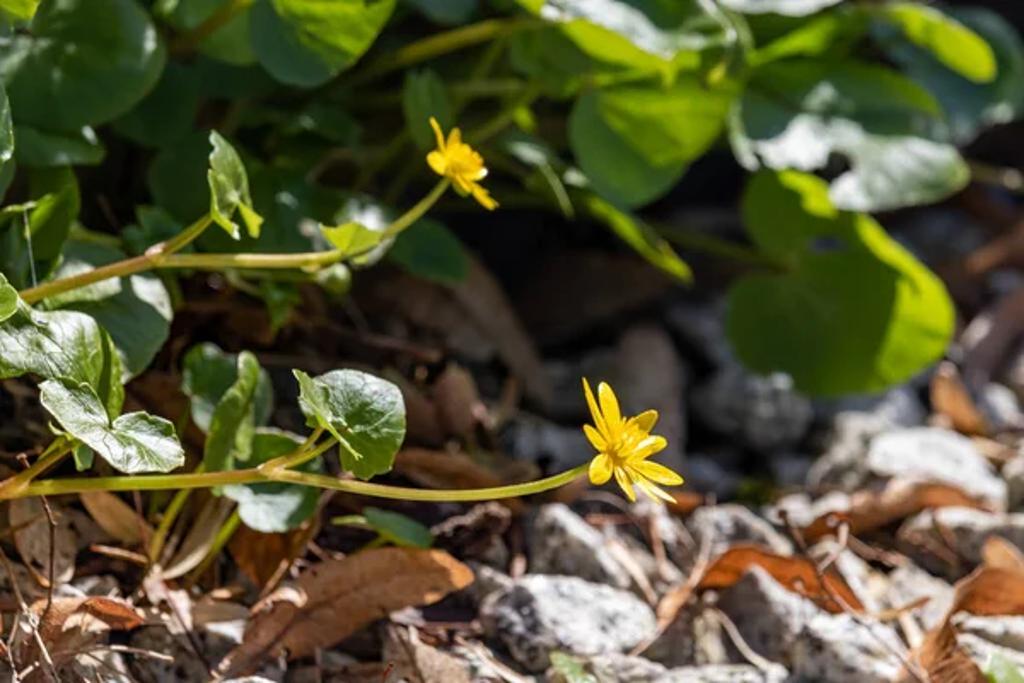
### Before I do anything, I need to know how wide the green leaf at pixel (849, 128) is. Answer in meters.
It's about 0.039 m across.

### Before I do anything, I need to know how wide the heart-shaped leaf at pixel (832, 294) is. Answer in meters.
It's about 0.054 m across.

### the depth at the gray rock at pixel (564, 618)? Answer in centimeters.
The gray rock at pixel (564, 618) sits about 41.1 cm away.

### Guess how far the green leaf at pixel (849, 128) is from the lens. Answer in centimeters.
Looks like 53.4 cm.

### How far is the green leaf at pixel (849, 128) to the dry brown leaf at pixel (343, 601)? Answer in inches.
About 8.6 in apart.

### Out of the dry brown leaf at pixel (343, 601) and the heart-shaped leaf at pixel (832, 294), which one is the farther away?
The heart-shaped leaf, I'd say.

